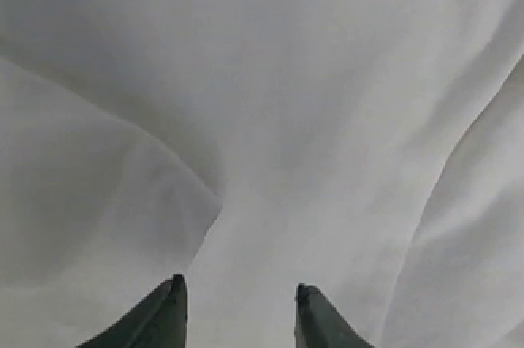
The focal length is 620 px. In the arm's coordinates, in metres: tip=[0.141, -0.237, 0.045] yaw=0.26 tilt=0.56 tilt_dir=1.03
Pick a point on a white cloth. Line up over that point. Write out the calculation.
White cloth: pixel (72, 73)
Spot straight below the gripper: (194, 230)
Error right in the picture ≈ -0.027 m
Error up in the picture ≈ 0.049 m
Picture right, in the arm's axes = (cos(yaw), sin(yaw)) = (cos(0.26), sin(0.26)) = (0.966, 0.257)
Picture up, in the arm's axes = (-sin(yaw), cos(yaw)) = (-0.257, 0.966)
Move = error right × picture right + error up × picture up = -0.027 × (0.966, 0.257) + 0.049 × (-0.257, 0.966) = (-0.039, 0.040) m
New position = tip + move = (0.141, -0.237) + (-0.039, 0.040) = (0.102, -0.197) m
Distance to move = √((-0.039)² + 0.040²) = 0.056 m
Lined up before moving (within 0.02 m)? 0.056 ≥ 0.02, so no
